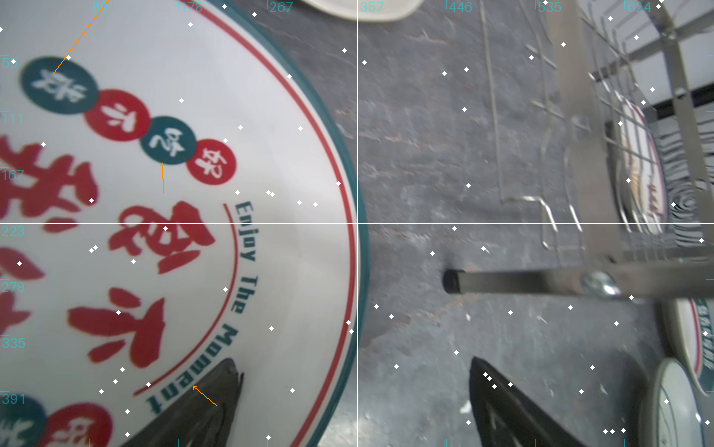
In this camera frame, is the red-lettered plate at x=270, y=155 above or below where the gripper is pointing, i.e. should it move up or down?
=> up
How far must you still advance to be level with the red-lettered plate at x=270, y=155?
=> 5.4 cm
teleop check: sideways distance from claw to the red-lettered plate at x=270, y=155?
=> 3.7 cm left
